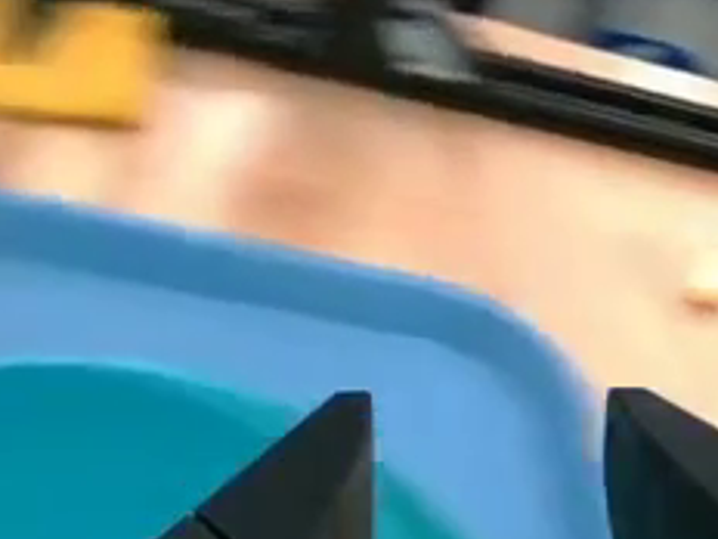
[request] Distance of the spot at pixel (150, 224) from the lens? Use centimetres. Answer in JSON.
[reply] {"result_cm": 42.9}
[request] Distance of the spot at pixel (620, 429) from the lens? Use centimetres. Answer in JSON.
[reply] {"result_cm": 9.8}
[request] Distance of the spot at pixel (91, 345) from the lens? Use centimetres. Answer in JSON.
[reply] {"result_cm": 39.2}
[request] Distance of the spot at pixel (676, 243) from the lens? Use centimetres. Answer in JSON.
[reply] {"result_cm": 61.3}
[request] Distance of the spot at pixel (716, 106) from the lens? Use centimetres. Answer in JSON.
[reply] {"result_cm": 78.0}
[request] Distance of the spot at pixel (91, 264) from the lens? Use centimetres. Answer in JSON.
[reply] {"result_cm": 42.4}
